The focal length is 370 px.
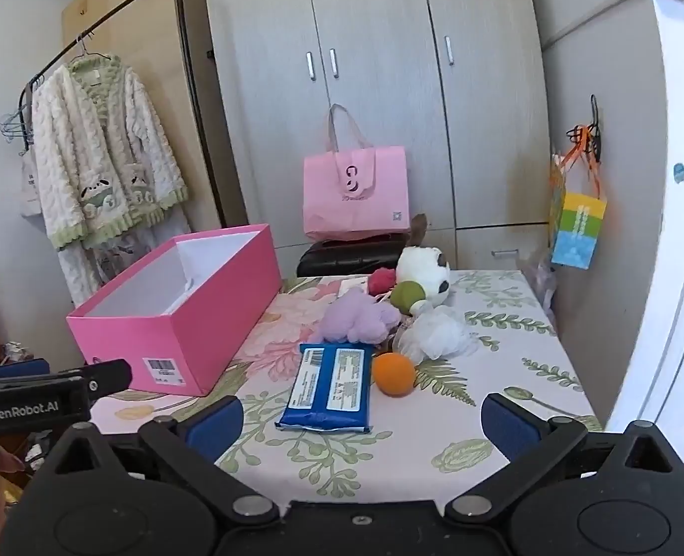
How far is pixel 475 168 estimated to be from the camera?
1.11 meters

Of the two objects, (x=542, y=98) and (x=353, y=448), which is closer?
(x=353, y=448)

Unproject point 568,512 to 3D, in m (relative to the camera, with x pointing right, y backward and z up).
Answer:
(0.037, -0.043, -0.037)

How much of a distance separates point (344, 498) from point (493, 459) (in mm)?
125

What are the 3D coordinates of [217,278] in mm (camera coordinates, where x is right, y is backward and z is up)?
(-149, -430, 1)

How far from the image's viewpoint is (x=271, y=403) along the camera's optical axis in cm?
36.6

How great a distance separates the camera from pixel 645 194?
524 millimetres

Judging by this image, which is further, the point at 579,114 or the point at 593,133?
the point at 579,114

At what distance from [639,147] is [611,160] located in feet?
0.45

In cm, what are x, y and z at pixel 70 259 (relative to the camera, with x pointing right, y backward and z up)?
(-85.7, -94.7, 8.3)

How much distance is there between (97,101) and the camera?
93.8cm

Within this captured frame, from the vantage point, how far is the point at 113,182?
3.323 ft

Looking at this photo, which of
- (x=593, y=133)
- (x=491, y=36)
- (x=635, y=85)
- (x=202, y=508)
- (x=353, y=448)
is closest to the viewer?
(x=202, y=508)

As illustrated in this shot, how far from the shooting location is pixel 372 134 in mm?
1108

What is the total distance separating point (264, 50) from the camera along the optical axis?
102.4 cm

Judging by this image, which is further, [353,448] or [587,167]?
[587,167]

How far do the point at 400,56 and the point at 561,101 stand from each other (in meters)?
0.51

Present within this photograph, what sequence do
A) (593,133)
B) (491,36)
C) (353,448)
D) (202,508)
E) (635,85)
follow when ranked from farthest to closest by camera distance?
(491,36)
(593,133)
(635,85)
(353,448)
(202,508)

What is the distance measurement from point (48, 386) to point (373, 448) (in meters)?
0.26

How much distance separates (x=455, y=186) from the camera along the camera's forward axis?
1144 mm

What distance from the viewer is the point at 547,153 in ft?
3.44

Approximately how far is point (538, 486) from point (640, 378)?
0.85 meters

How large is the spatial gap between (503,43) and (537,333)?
999 mm
